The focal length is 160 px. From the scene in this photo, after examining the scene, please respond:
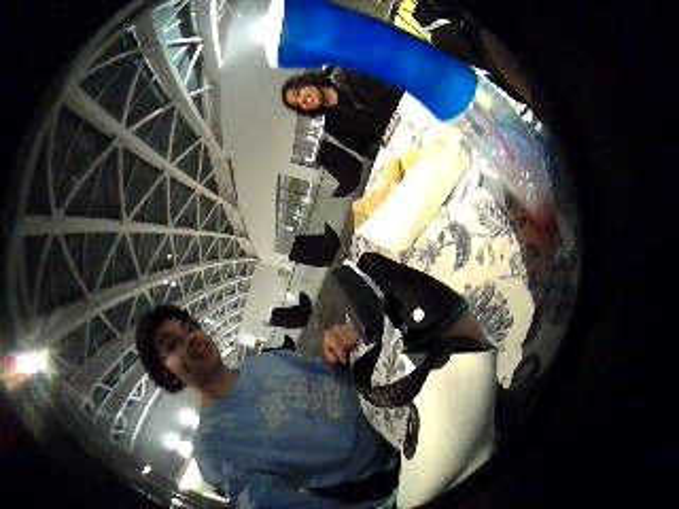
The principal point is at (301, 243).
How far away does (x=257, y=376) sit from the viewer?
1.263 feet

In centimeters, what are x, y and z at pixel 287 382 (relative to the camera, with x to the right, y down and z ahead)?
(-3.9, 39.6, 37.2)

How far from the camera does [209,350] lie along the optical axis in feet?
1.142

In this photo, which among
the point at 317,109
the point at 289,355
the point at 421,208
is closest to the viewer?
the point at 421,208

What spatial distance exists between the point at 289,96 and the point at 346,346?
40.86 inches

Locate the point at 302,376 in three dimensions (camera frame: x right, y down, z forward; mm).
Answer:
(3, 399, 403)

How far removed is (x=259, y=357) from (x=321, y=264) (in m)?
2.318

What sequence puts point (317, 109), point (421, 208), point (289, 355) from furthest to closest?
1. point (317, 109)
2. point (289, 355)
3. point (421, 208)

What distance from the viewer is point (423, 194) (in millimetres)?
221

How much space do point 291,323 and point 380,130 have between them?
3.359 metres

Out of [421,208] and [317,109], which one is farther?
[317,109]

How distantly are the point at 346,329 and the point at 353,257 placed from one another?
0.289 metres

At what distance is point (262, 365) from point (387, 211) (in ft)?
1.818

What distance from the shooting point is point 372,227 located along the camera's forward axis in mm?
288

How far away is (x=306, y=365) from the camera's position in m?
0.457

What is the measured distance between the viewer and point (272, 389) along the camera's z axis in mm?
342

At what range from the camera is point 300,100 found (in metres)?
0.638

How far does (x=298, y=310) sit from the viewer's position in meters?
3.259

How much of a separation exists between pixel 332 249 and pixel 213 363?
2513 mm

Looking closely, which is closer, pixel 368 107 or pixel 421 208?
pixel 421 208

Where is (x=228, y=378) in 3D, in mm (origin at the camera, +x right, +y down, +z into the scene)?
(-205, 382, 350)

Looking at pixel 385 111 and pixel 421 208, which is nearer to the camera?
pixel 421 208

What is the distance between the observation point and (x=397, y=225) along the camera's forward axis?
0.838ft
